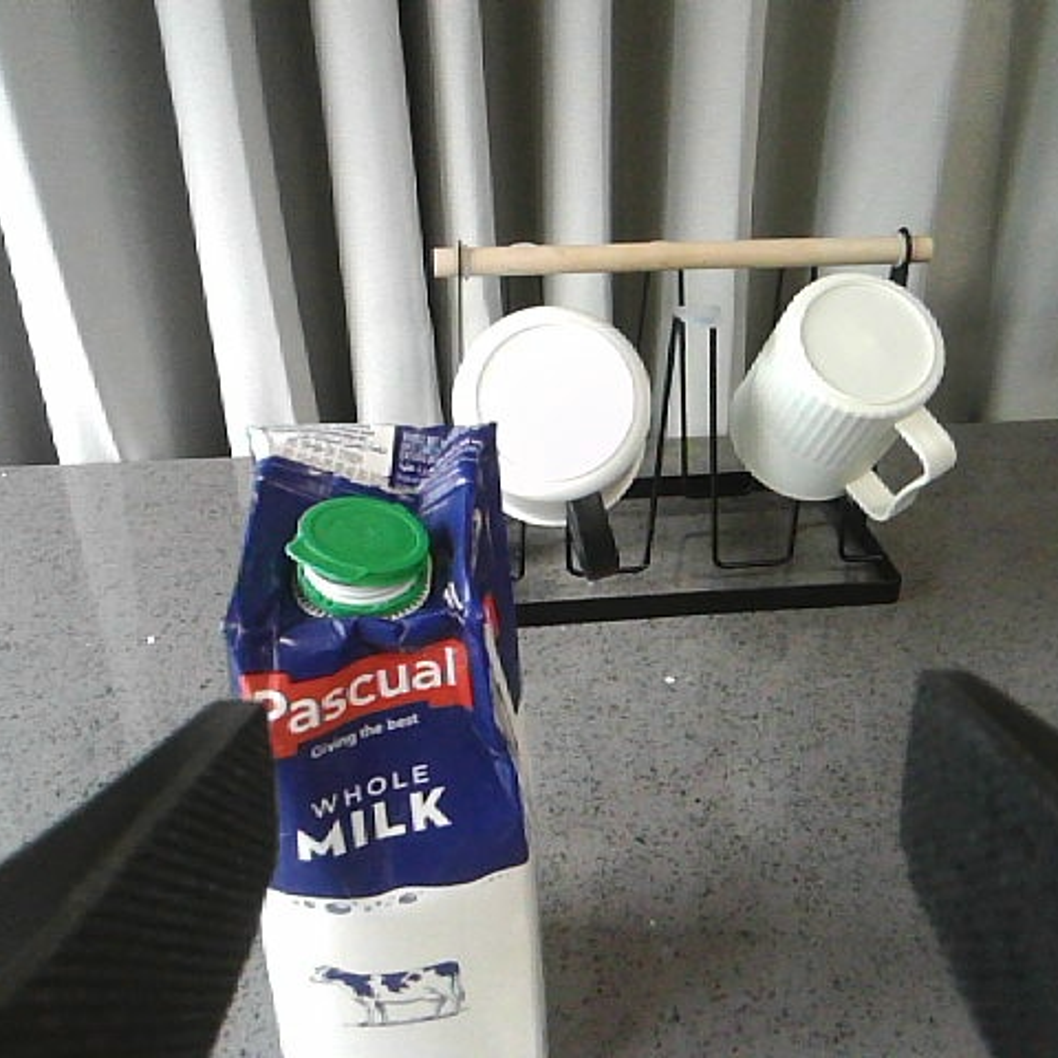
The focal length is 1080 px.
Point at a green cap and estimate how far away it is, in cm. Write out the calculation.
Location: (358, 549)
Edges: (292, 555), (428, 555)
Size in pixels = 428 - 292 = 136 px
True size ≈ 3.0 cm
Distance from the camera = focal length × true size / size in pixels = 1080 × 3.0 / 136 = 23.8 cm
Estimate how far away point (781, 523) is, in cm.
61.8
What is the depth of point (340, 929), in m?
0.268
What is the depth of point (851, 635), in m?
0.537
